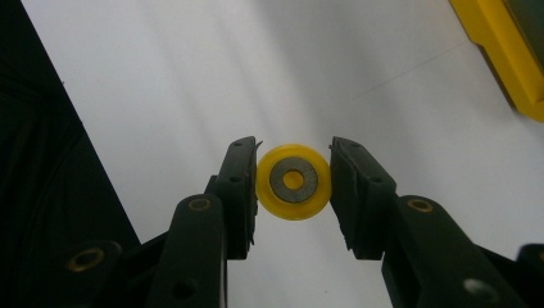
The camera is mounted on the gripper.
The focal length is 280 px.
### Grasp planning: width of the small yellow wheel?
23 millimeters

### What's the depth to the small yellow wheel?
88 millimeters

